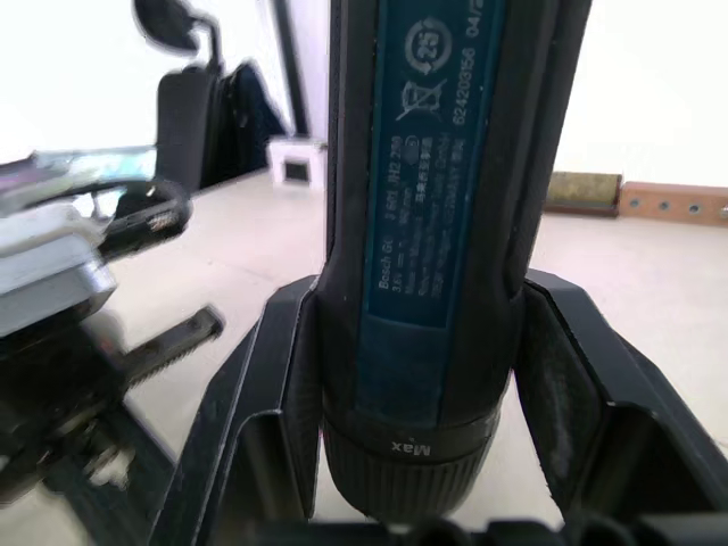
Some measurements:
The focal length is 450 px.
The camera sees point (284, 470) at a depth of 6.2 cm.
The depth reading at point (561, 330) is 6.6 cm.
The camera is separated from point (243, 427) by 5.7 cm.
